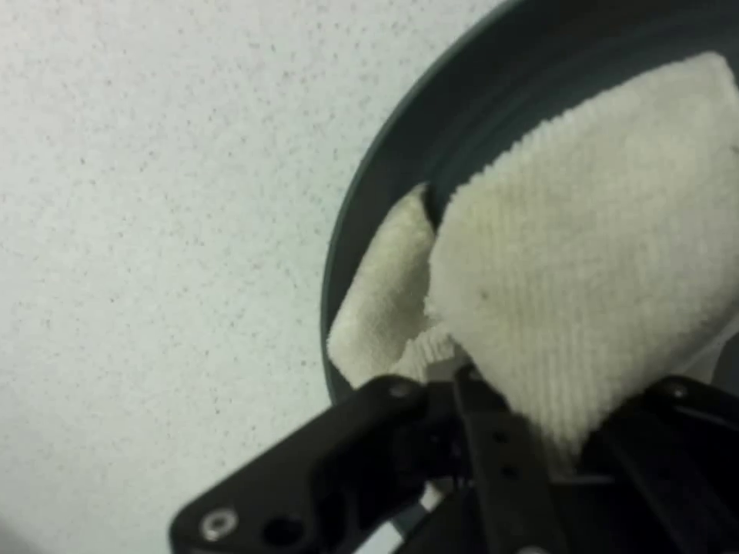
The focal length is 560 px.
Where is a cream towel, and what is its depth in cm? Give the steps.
Pixel: (596, 238)
Endpoints: (526, 134), (661, 377)
Size in pixels = sqrt((661 - 526)**2 + (377 - 134)**2) = 278 px
True size ~ 5.8 cm
Distance = focal length * true size / size in pixels = 560 * 5.8 / 278 = 11.7 cm
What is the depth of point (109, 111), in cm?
23.8
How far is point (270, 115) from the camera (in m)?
0.213
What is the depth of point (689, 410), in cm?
11.3
